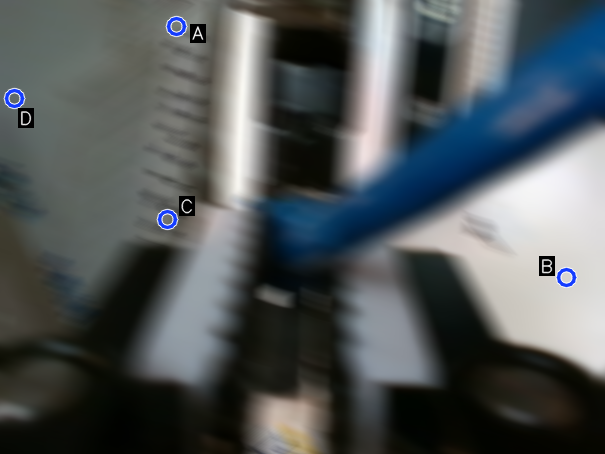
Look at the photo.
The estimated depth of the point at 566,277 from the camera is 1.42 m.
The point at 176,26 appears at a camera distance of 3.37 m.
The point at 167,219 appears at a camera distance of 3.36 m.
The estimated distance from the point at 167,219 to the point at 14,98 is 1.10 m.
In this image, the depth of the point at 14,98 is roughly 3.30 m.
